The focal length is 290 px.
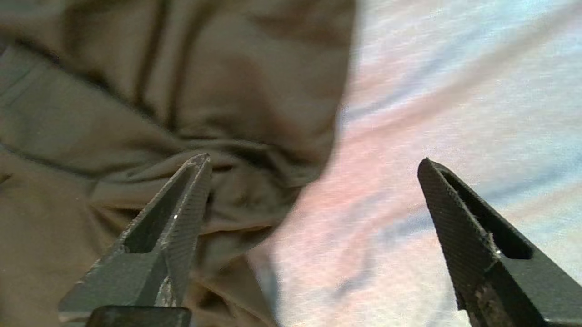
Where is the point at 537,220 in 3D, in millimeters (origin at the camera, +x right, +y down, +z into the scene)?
(160, 36, 191)

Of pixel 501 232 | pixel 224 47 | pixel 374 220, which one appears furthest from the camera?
pixel 374 220

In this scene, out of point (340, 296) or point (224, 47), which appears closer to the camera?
point (224, 47)

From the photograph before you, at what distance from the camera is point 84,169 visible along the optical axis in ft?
0.50

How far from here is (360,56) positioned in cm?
15.6

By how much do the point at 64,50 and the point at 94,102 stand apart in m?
0.03

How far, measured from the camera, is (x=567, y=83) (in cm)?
15.9

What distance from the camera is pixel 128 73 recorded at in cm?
14.7

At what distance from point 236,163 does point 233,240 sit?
0.04 m

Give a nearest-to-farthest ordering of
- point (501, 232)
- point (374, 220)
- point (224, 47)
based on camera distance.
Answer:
point (501, 232)
point (224, 47)
point (374, 220)

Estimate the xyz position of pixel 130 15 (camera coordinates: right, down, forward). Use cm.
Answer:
(-7.6, -7.0, 13.5)

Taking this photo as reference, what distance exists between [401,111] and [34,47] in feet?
0.62

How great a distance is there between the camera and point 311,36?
14.0 cm

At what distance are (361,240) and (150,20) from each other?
0.18 meters

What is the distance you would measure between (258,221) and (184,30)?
0.327 feet

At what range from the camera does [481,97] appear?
0.16 m

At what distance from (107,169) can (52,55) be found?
0.06 meters

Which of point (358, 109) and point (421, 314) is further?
point (421, 314)

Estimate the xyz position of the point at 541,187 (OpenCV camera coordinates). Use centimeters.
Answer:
(15.5, 1.4, 18.1)

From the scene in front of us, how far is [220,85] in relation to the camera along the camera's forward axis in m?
0.15

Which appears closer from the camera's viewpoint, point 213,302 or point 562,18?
point 562,18

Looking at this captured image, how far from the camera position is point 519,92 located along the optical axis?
0.533ft

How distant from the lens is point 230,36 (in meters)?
0.14
